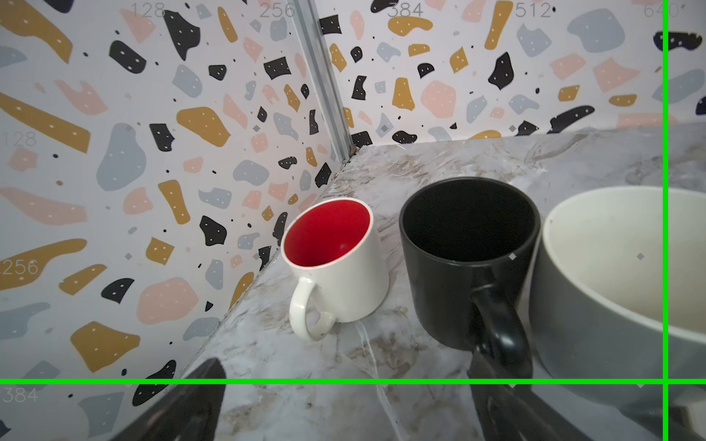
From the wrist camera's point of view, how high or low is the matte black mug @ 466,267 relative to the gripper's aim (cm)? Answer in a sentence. Shift 1.3 cm up to line up.
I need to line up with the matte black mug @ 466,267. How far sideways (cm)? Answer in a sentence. My estimate is 6.2 cm to the right.
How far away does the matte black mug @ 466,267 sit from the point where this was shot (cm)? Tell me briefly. 13.0 cm.
